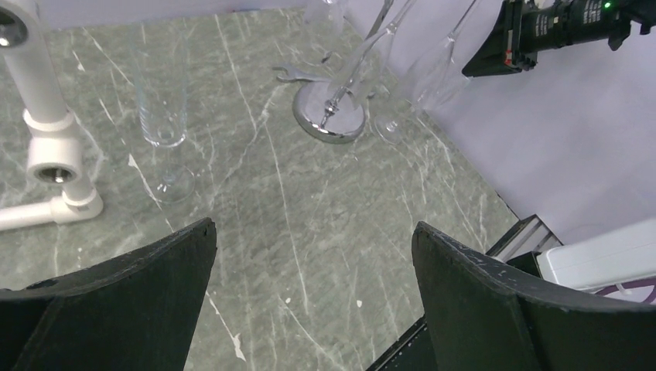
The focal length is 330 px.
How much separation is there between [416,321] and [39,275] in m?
0.493

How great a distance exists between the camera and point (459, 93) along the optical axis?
746 millimetres

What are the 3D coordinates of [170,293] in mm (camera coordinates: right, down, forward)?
(-50, 34, 106)

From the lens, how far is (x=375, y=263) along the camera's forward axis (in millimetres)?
531

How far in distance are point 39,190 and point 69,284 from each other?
455mm

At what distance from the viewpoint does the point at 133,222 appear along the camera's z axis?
43.6 centimetres

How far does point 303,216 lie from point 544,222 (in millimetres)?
545

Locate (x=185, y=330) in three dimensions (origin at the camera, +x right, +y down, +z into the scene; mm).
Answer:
(-50, 50, 117)

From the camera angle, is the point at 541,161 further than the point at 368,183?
Yes

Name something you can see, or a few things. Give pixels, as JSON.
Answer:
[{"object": "slim stemmed glass", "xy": [162, 108]}]

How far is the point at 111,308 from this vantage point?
0.077 m

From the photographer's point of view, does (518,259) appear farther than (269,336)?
Yes

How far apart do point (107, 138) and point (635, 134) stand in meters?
0.834

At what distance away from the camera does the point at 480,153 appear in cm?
76.1

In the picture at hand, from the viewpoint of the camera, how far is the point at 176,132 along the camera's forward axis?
372 millimetres

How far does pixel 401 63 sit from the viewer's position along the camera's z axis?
83.4 centimetres

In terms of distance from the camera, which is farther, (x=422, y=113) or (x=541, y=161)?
(x=422, y=113)

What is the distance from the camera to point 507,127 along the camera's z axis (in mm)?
698
